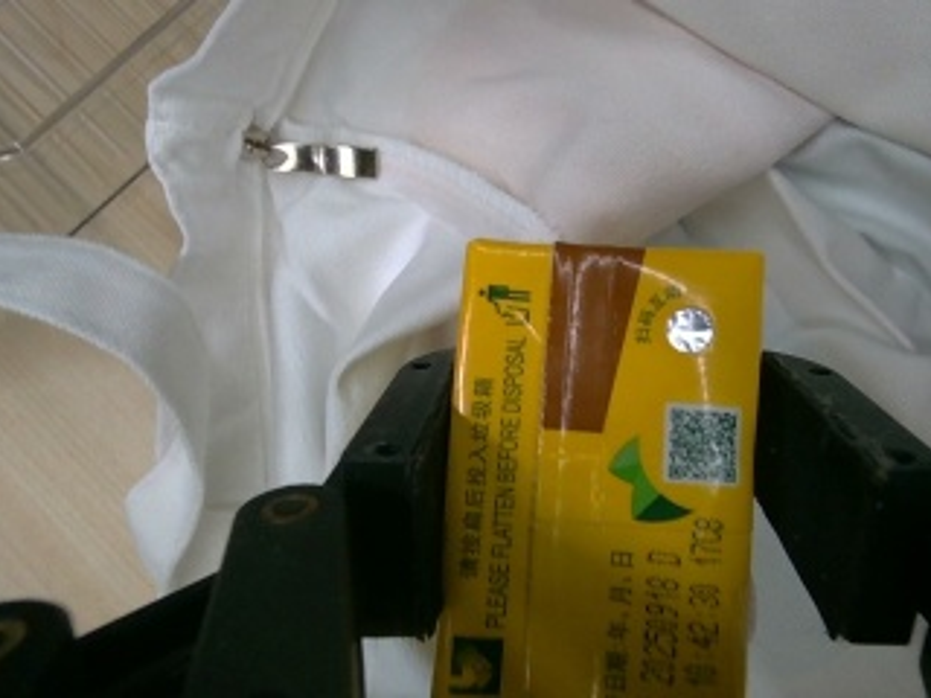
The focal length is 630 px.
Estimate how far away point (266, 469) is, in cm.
17.7
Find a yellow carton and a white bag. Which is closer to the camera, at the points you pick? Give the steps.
Yellow carton: pixel (597, 524), depth: about 7.5 cm
White bag: pixel (929, 158), depth: about 15.5 cm
Comparison: 7.5 < 15.5
Closer: yellow carton
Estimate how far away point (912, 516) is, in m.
0.067
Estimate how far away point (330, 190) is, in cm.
17.5
